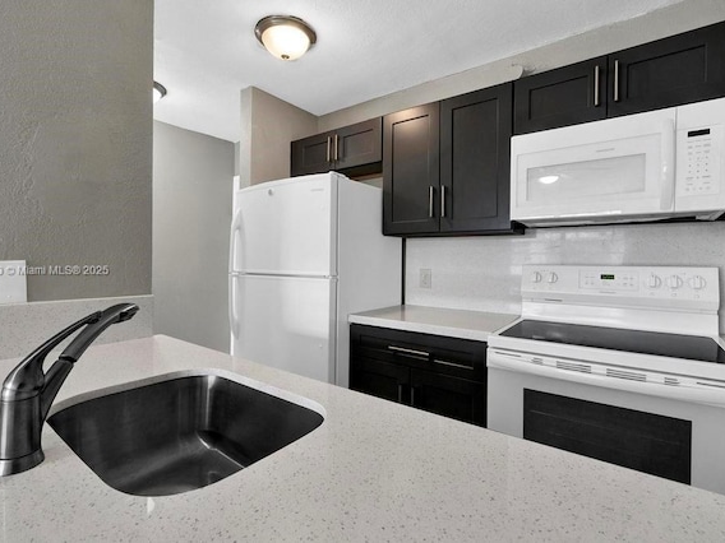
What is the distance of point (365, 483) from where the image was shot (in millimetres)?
484

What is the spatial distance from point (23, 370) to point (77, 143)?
35.5 inches

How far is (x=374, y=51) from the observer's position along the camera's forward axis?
7.43ft

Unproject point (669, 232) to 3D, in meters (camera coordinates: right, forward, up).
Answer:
(1.52, 1.87, 0.19)

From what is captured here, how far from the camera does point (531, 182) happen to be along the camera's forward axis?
1.89 metres

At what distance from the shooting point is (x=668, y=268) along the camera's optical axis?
1805 millimetres

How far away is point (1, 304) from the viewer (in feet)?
3.15

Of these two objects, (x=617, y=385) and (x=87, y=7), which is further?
(x=617, y=385)

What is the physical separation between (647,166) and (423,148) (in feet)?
3.75

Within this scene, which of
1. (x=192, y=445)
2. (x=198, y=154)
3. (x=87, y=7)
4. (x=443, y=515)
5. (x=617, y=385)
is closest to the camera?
(x=443, y=515)

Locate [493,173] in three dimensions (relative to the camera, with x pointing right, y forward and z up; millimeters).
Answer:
(725, 2060, 545)

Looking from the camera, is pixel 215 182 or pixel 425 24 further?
pixel 215 182

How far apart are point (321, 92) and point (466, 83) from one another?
107 cm

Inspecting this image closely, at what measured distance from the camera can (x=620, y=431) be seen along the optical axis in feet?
4.55

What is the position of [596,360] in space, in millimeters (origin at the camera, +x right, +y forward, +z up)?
(872, 1394, -331)

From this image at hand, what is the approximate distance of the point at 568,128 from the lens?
70.7 inches

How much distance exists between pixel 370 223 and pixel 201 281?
7.52ft

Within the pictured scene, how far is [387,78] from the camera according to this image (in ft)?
8.53

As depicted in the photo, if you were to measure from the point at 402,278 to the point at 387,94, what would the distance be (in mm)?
1427

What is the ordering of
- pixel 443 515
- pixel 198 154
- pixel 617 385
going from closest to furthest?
pixel 443 515 → pixel 617 385 → pixel 198 154

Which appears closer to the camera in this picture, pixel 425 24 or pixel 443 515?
pixel 443 515

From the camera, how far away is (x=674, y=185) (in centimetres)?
156

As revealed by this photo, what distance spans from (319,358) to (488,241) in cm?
131
